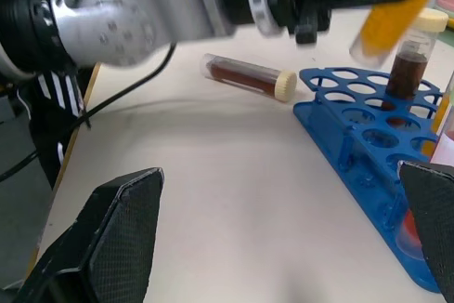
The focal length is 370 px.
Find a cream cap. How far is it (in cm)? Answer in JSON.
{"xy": [285, 86], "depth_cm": 38.9}
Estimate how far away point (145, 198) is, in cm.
9.0
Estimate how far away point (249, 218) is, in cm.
26.1
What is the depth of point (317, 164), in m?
0.318
